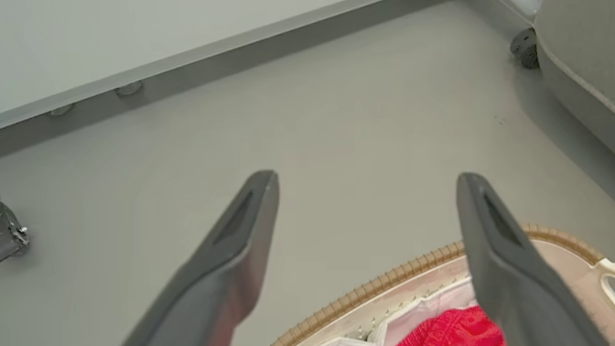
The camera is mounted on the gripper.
> how about the spot at (52,44), is it farther than 0.4 m from the camera
A) Yes
B) No
A
> how about the spot at (75,231), is it farther than 0.2 m from the camera
A) No
B) Yes
B
> how about the spot at (341,278), is it farther than 0.3 m from the camera
A) No
B) Yes
B
